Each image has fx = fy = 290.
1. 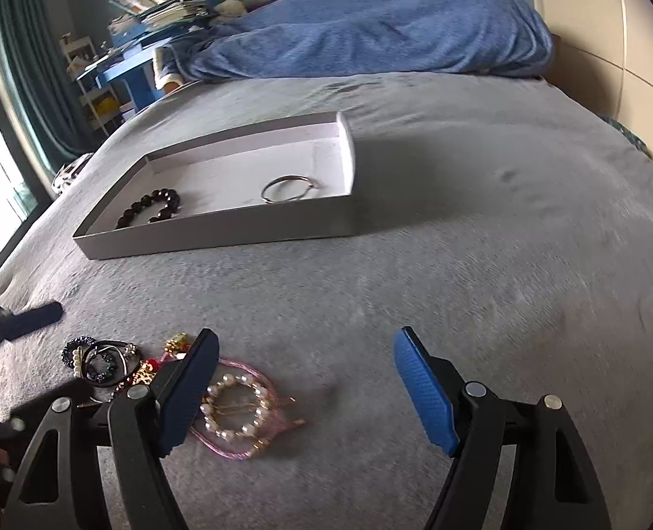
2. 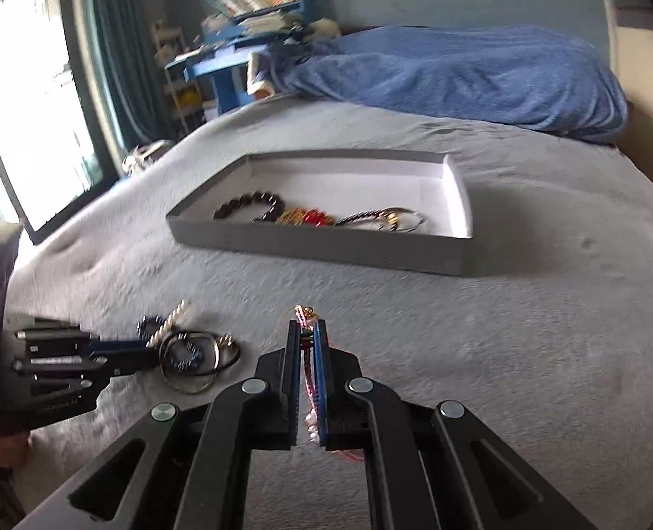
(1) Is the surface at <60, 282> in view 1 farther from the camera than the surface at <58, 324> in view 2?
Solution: yes
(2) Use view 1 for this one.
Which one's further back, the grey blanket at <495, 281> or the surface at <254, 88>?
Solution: surface at <254, 88>
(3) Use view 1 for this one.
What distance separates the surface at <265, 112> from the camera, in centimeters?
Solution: 47.6
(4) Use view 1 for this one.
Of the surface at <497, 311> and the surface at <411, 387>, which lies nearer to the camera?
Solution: surface at <411, 387>
